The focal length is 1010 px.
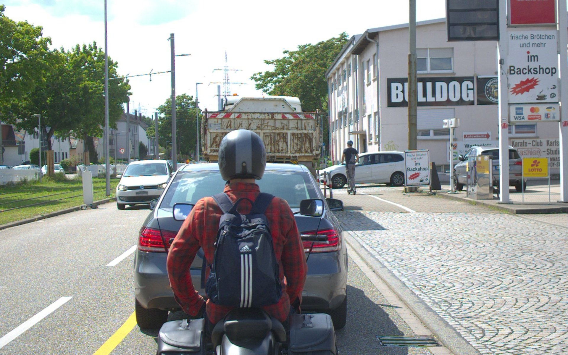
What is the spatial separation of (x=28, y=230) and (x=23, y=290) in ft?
33.7

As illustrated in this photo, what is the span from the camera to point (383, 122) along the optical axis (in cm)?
5267

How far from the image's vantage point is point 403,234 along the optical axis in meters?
18.9

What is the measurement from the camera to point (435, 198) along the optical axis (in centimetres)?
3120

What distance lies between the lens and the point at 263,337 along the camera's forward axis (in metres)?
4.58

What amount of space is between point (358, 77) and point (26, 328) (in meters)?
59.9

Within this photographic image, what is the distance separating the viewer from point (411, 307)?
34.6ft

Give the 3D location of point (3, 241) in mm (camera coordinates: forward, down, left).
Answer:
(18972, 1265, 5218)

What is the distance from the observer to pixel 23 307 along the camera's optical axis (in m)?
10.4

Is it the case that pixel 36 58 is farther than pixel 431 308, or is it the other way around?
pixel 36 58

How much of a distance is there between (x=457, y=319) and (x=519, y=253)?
219 inches

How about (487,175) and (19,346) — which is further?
(487,175)

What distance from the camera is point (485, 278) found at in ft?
39.6

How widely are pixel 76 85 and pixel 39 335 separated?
64.8 meters

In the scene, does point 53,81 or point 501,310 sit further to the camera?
point 53,81

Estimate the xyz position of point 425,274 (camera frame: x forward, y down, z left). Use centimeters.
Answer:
(1281, 126, -182)

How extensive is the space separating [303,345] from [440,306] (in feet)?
19.6

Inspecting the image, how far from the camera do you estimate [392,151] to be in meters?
46.7

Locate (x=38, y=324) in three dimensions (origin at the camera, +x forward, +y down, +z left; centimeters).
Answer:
(930, 138, 224)

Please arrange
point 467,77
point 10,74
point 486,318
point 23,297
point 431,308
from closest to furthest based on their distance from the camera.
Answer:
point 486,318
point 431,308
point 23,297
point 467,77
point 10,74

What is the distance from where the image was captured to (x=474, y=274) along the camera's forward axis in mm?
12609

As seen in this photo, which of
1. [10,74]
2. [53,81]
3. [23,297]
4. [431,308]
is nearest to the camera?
[431,308]

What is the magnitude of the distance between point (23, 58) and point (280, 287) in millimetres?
61265
